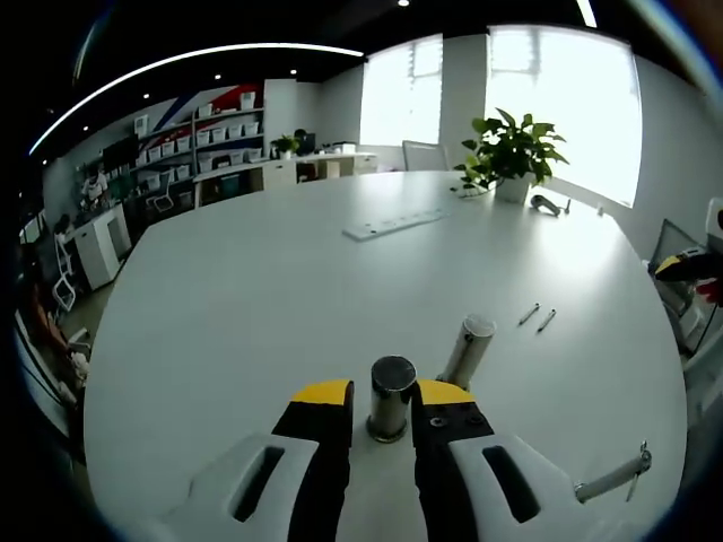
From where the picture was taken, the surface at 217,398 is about 0.13 metres away.
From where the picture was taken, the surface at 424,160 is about 1.58 metres away.
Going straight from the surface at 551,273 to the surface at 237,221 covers 0.62 metres.
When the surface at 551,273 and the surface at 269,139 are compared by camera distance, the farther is the surface at 269,139.
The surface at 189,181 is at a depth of 3.12 metres.
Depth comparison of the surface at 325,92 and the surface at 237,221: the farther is the surface at 325,92.
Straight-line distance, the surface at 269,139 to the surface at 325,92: 1.59 metres.
